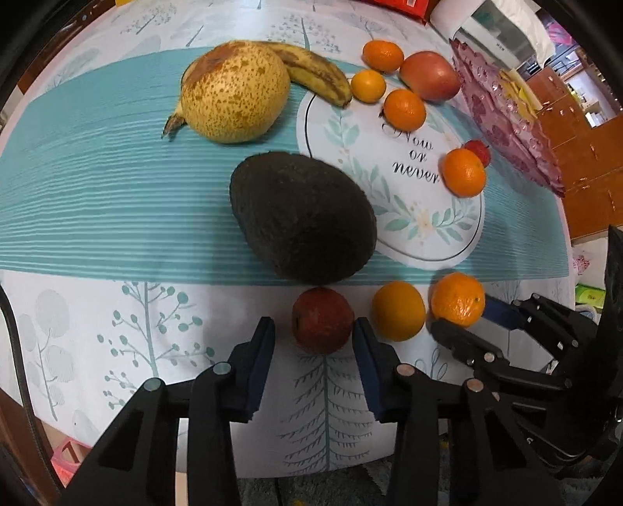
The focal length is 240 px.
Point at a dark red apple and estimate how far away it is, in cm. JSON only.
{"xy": [323, 317], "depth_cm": 10.0}
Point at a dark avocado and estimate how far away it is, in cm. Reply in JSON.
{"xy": [303, 216], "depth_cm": 8.6}
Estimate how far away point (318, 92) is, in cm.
15.6
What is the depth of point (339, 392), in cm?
13.2
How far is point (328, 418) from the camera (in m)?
0.127
